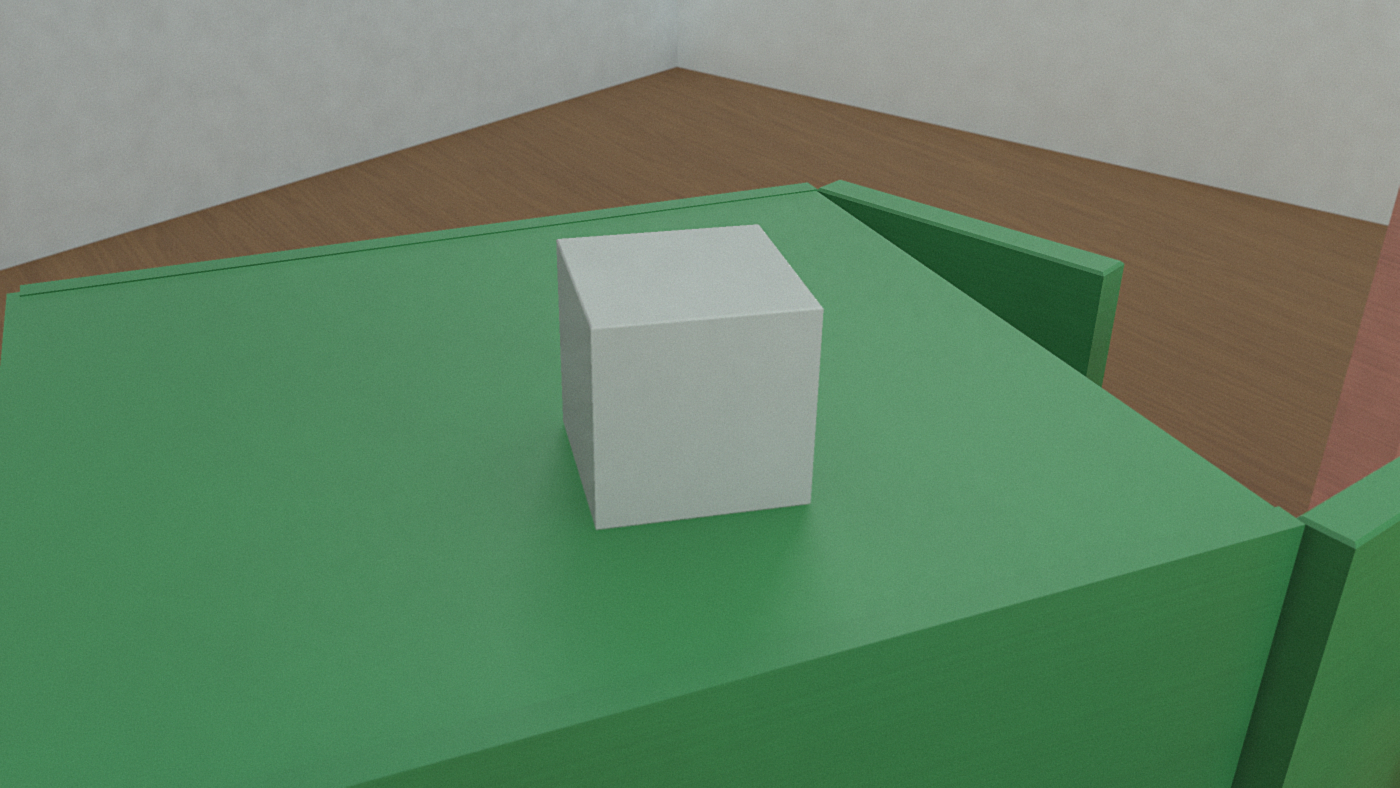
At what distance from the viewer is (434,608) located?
25.2 centimetres

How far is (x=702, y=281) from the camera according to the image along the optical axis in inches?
10.79

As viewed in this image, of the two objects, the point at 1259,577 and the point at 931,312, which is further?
the point at 931,312

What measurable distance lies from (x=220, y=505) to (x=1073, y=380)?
21.0 centimetres

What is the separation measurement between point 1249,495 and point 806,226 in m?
0.183

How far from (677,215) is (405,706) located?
0.803ft

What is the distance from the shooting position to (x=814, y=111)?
12.294 feet

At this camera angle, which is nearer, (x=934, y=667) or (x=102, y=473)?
(x=934, y=667)

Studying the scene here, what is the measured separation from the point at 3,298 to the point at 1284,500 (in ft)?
7.629

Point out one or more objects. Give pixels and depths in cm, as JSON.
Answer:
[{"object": "cube", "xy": [687, 373], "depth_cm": 26.3}]

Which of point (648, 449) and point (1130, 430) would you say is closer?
point (648, 449)

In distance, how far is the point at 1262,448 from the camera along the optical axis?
211.6 centimetres

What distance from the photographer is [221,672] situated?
0.771ft

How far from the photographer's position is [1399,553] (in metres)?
0.295

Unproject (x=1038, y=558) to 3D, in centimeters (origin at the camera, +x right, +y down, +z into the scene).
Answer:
(7.0, 3.4, 27.0)

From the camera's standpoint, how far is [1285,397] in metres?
2.271

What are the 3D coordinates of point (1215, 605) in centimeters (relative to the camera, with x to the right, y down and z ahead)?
(11.1, 4.5, 28.2)

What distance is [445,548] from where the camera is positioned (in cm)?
27.0
